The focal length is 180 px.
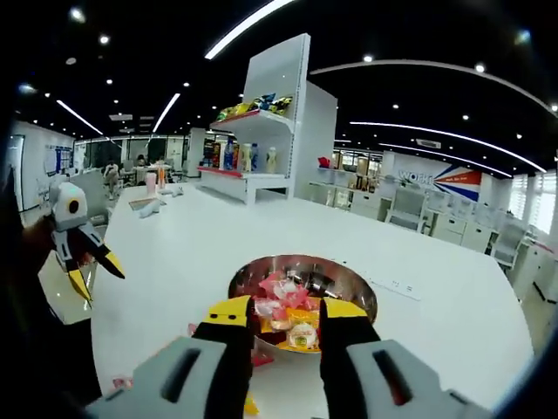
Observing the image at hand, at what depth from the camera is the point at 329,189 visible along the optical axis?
9.612ft

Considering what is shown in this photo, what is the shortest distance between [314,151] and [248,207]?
8.024 ft

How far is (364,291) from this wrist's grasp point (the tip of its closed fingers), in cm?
16.2

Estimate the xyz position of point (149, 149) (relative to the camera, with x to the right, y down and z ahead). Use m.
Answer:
(-5.389, -2.376, 5.453)

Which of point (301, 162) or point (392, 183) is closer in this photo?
point (392, 183)

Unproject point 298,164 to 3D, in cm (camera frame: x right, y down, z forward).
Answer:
(18.4, -72.4, 285.3)

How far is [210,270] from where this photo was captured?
384 millimetres

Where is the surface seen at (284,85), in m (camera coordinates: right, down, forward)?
(-0.017, -0.913, 1.133)

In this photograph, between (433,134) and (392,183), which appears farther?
(433,134)

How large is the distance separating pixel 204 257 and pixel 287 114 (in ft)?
3.493

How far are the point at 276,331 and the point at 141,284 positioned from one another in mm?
307

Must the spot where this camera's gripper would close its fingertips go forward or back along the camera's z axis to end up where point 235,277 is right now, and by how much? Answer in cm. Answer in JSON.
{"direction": "forward", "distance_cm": 11.3}

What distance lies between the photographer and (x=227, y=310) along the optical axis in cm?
8.0

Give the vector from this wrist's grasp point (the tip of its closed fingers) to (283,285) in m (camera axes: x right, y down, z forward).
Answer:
(-0.016, 0.058, 0.137)

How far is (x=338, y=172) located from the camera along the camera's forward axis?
2.626 meters

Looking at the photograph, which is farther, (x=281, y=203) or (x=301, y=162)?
(x=301, y=162)

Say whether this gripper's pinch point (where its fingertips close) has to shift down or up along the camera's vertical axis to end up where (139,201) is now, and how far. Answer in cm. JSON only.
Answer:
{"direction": "up", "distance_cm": 11.0}

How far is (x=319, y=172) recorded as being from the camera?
2.904m

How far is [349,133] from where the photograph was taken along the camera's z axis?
5726mm

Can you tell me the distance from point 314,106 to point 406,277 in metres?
3.167

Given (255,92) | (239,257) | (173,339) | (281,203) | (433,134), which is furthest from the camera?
(433,134)

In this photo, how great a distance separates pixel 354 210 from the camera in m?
2.405

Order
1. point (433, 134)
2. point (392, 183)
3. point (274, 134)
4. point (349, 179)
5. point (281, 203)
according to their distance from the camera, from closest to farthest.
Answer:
1. point (281, 203)
2. point (274, 134)
3. point (392, 183)
4. point (349, 179)
5. point (433, 134)

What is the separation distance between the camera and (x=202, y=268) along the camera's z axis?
0.383 meters

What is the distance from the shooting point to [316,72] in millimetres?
2547

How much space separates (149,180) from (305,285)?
1242mm

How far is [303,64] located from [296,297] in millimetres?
1412
